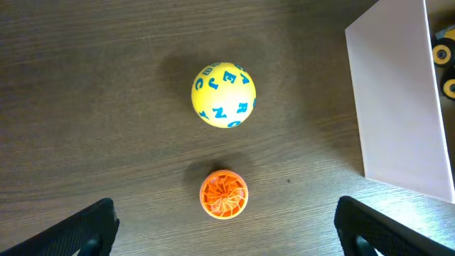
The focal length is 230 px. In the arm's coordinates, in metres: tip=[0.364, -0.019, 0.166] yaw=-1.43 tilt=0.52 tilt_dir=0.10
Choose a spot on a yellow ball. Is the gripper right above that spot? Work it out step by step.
Yellow ball: pixel (223, 91)
Spot straight below the gripper: (224, 169)
Gap right in the image ≈ -0.001 m
Gap up in the image ≈ 0.075 m
Image right, in the arm's axes = (cos(yaw), sin(yaw)) = (cos(-1.43), sin(-1.43)) = (0.140, -0.990)
Image up, in the arm's axes = (-sin(yaw), cos(yaw)) = (0.990, 0.140)
Move = gap right × image right + gap up × image up = -0.001 × (0.140, -0.990) + 0.075 × (0.990, 0.140) = (0.074, 0.011) m
Target = tip + move = (0.364, -0.019) + (0.074, 0.011) = (0.438, -0.008) m
Distance to move = √(0.074² + 0.011²) = 0.075 m
Lined up (within 0.02 m)? 0.075 ≥ 0.02, so no
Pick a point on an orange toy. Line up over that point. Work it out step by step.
Orange toy: pixel (223, 194)
Spot straight below the gripper: (224, 169)
Gap right in the image ≈ -0.001 m
Gap up in the image ≈ -0.025 m
Image right, in the arm's axes = (cos(yaw), sin(yaw)) = (cos(-1.43), sin(-1.43)) = (0.140, -0.990)
Image up, in the arm's axes = (-sin(yaw), cos(yaw)) = (0.990, 0.140)
Move = gap right × image right + gap up × image up = -0.001 × (0.140, -0.990) + (-0.025) × (0.990, 0.140) = (-0.025, -0.003) m
Target = tip + move = (0.364, -0.019) + (-0.025, -0.003) = (0.339, -0.022) m
Distance to move = √((-0.025)² + (-0.003)²) = 0.025 m
Lined up already (within 0.02 m)? 0.025 ≥ 0.02, so no
